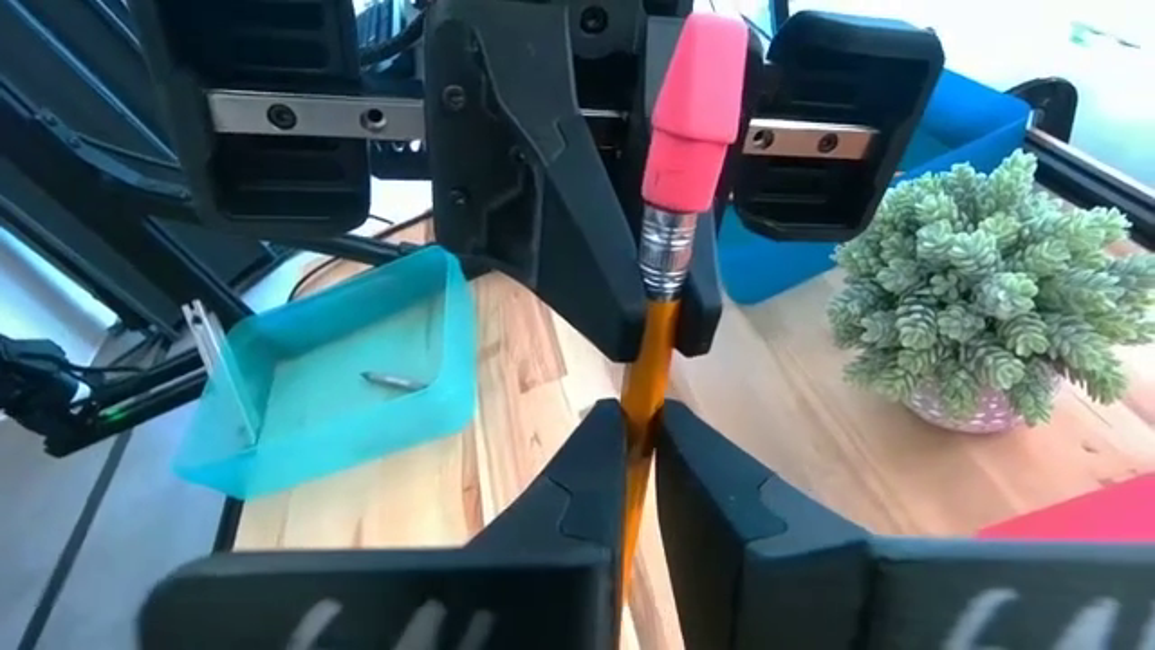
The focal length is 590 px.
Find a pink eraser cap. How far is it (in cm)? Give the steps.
Pixel: (699, 96)
Edge pixels: (656, 105), (738, 121)
Size in pixels = √((738 − 656)² + (121 − 105)²) = 84 px
Actual size ≈ 1.2 cm
Depth = focal length × actual size / size in pixels = 590 × 1.2 / 84 = 8.4 cm
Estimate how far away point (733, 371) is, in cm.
44.0
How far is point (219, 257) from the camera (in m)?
2.517
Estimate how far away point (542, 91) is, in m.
0.112
